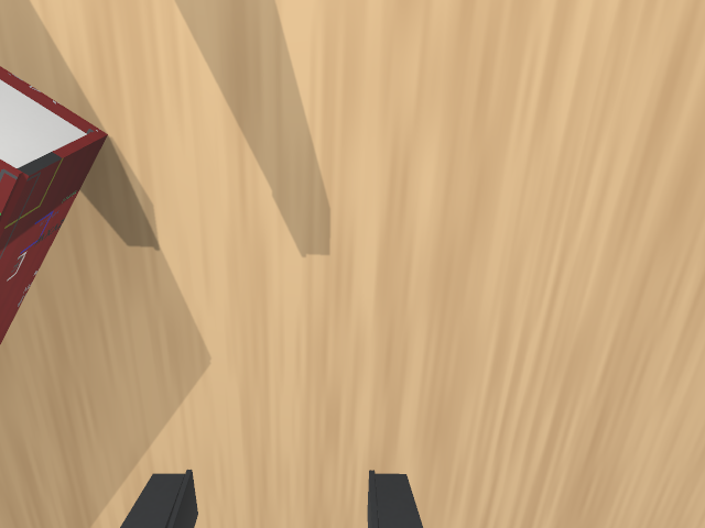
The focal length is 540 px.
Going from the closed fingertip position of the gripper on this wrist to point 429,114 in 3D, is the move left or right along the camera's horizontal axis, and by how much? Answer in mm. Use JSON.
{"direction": "right", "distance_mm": 28}

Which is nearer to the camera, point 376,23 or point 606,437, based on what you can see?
point 376,23

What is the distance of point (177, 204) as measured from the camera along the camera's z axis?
11.8cm

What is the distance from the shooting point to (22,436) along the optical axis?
0.148 m

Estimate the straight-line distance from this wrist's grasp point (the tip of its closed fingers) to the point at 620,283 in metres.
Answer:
0.087

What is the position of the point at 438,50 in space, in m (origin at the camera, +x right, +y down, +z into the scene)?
(0.016, -0.041, 0.103)

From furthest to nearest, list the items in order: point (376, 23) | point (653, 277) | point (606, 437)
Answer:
point (606, 437) → point (653, 277) → point (376, 23)

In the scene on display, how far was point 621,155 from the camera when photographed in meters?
0.112

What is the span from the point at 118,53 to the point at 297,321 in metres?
0.068

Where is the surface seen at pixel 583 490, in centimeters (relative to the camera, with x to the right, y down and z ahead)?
(6.5, 6.4, 15.4)

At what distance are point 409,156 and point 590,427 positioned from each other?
8.9 cm

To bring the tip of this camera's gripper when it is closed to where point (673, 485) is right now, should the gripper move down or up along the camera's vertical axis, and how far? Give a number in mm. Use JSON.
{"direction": "down", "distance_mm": 21}

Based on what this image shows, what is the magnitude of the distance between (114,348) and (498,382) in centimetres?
9.7

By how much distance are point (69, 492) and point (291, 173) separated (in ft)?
0.386

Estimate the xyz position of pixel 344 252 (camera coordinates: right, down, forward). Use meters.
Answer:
(-0.002, -0.003, 0.122)

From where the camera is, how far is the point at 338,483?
0.154 m

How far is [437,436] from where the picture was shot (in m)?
0.146

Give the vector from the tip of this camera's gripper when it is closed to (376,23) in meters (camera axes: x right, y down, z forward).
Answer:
(0.017, -0.086, 0.004)

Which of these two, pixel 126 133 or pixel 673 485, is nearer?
pixel 126 133

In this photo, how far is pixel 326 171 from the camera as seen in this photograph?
0.114 m

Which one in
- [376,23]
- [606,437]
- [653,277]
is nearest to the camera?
[376,23]

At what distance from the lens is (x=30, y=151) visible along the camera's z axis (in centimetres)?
9.4

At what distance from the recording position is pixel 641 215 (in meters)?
0.117

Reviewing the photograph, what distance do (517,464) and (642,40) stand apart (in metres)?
0.109

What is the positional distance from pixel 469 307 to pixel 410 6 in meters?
0.067

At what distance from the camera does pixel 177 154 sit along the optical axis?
113 millimetres
